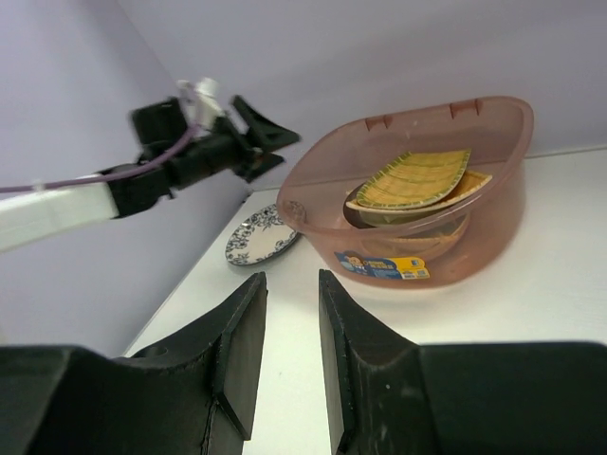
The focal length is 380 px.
**Question:** Estimate depth: the spot at pixel (151, 349). Report lengths in cm. Use a full sentence.
**Answer:** The camera is separated from the spot at pixel (151, 349) by 7.7 centimeters.

**Question:** Looking at this photo, what's the depth of the spot at pixel (593, 106)? Report lengths in cm. Use a full sentence.
**Answer:** The spot at pixel (593, 106) appears at a camera distance of 60.9 centimeters.

**Question:** Please tell me the depth of the spot at pixel (86, 340) as seen from the camera. Report lengths in cm. Use a full sentence.
**Answer:** The estimated depth of the spot at pixel (86, 340) from the camera is 82.3 centimeters.

**Question:** How far back from the lens is the small label located at (394, 263)? Report lengths in cm. Use a full sentence.
**Answer:** The small label located at (394, 263) sits 53.7 centimeters from the camera.

